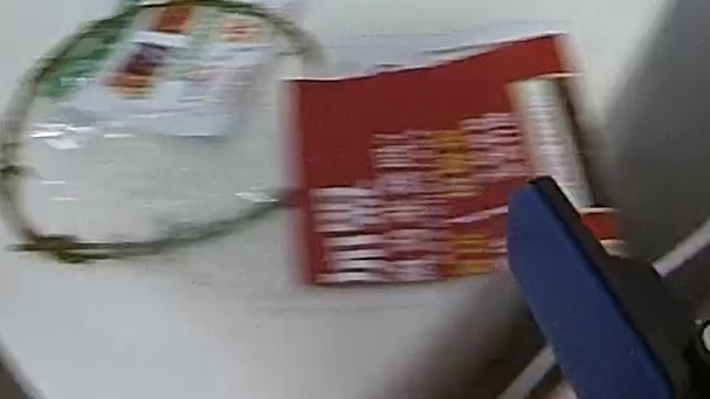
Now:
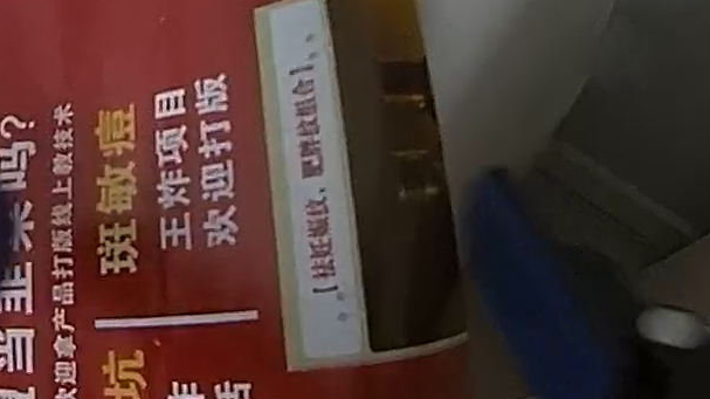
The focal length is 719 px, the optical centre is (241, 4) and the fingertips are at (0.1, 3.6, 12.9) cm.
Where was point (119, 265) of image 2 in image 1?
[463, 194]
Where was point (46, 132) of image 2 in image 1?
[413, 140]
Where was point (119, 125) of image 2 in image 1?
[450, 135]
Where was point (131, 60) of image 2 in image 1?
[452, 107]
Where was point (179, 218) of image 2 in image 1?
[491, 169]
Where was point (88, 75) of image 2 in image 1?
[430, 114]
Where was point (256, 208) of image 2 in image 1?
[527, 161]
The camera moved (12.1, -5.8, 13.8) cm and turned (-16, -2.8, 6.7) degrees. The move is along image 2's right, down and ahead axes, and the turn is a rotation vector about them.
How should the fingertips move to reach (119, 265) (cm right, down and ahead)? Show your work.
In image 1: (463, 194)
Lens distortion: too large to triangulate
Depth by eye: about 12.1 cm
Right of the camera: about -2.2 cm
Down from the camera: about 4.6 cm
Offset = (right, down, depth) - fingertips = (-2.2, 4.6, 12.1) - (0.1, 3.6, 12.9) = (-2.3, 1.0, -0.8) cm
Would closing now pinch that exact spot? maybe
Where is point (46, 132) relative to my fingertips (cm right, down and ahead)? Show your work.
In image 1: (413, 140)
Lens distortion: small
With the camera's turn undone = (413, 140) rotated by (16, 2.8, -6.7) degrees = (452, -85)
Parallax in x = 452 - 46 = 406 px
Pixels from centre = 452 - 241 = 211 px
Depth = (focal length * move right - pixels from centre * move ahead) / parallax = (719 * 12.1 - 211 * 13.8) / 406 = (8699.9 - 2911.8) / 406 = 5788.1 / 406 = 14.3 cm
Right of the camera: about -4.0 cm
Down from the camera: about 2.7 cm
Offset = (right, down, depth) - fingertips = (-4.0, 2.7, 14.3) - (0.1, 3.6, 12.9) = (-4.1, -0.9, 1.4) cm
Would closing now pinch that exact spot? no
